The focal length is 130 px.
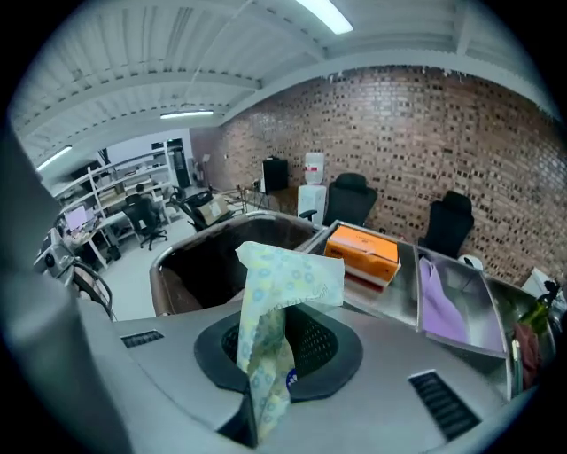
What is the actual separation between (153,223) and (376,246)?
4.508m

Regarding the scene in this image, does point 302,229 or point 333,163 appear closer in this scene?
point 302,229

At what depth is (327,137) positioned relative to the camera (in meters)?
2.210

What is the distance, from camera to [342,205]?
5.471 feet

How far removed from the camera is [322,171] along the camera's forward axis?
2338 millimetres

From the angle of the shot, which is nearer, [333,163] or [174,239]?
[333,163]

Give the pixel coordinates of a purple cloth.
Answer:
(440, 306)

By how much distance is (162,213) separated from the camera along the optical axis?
12.260 ft

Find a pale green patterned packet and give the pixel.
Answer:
(285, 282)

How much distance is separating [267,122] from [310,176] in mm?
2278

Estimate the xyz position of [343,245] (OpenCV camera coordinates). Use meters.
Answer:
(0.168, 0.038, 0.307)

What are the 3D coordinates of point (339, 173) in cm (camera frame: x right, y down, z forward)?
(124.3, -110.3, 231.5)

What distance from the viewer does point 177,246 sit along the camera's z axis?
0.368 metres

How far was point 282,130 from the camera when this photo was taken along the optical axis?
9.535 ft

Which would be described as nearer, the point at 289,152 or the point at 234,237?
the point at 234,237

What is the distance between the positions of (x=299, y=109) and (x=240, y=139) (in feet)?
9.082

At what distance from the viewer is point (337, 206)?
1722mm

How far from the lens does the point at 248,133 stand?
3.866 m

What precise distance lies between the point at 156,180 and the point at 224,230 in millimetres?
5940
